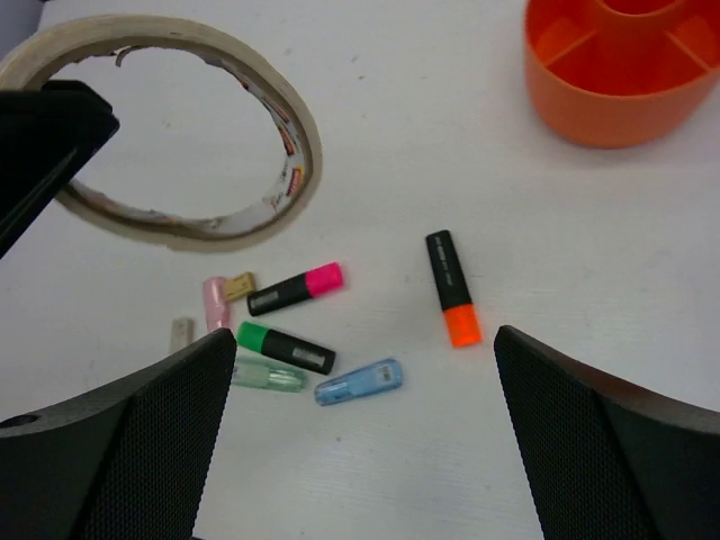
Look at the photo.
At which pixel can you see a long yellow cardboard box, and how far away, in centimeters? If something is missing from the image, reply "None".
None
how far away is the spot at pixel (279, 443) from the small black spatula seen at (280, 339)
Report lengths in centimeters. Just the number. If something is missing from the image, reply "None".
None
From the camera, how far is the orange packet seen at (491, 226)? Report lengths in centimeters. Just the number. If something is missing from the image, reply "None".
None
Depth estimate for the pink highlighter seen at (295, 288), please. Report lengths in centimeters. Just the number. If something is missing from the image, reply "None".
43.5
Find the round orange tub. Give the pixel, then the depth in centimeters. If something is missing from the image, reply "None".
(624, 84), 32.6 cm
